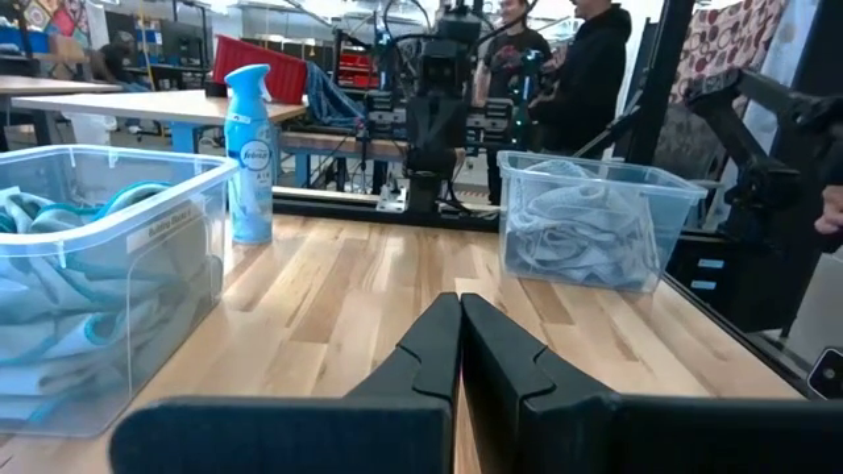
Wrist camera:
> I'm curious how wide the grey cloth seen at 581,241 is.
about 18.7 cm
